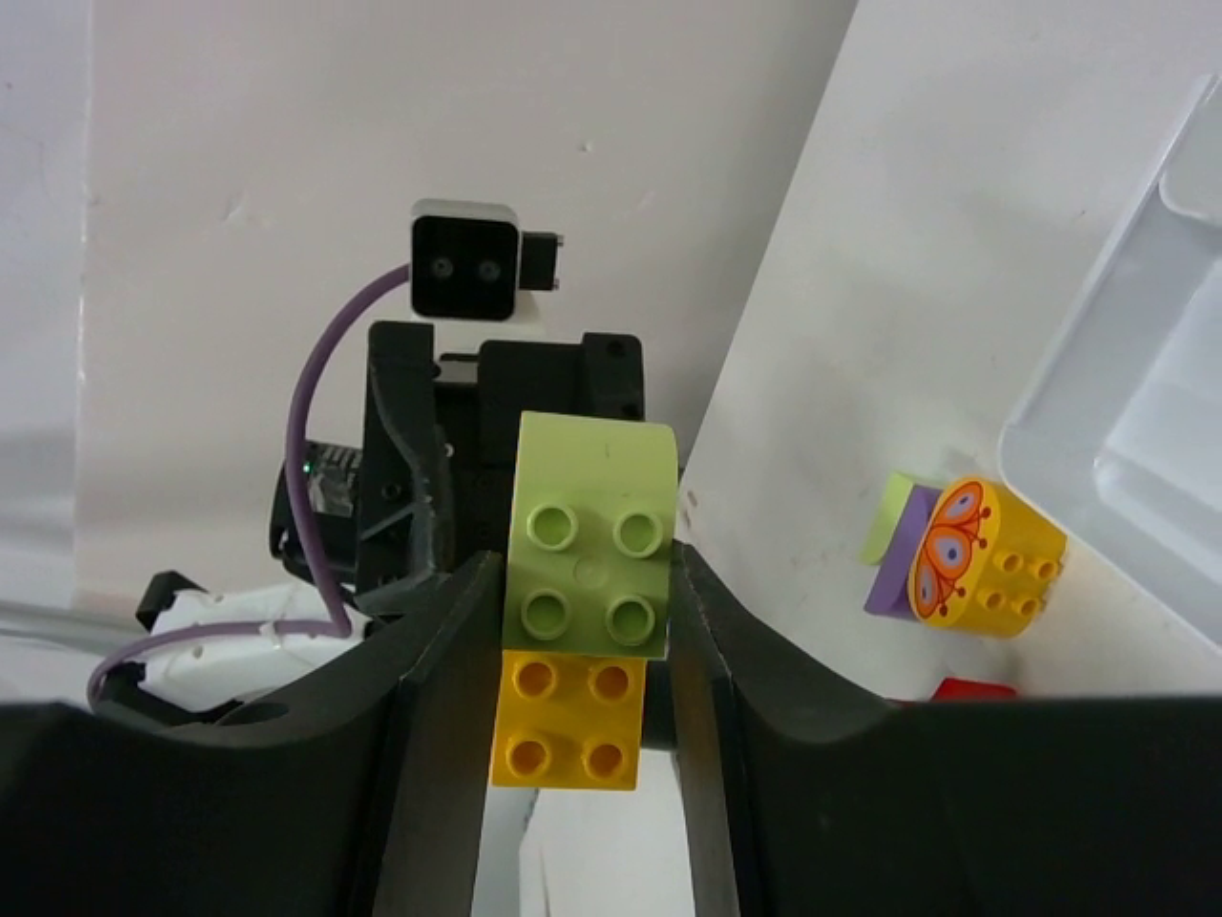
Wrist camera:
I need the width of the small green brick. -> Roughly 3.0 cm
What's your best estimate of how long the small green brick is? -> Roughly 4.6 cm
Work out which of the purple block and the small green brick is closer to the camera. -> The small green brick
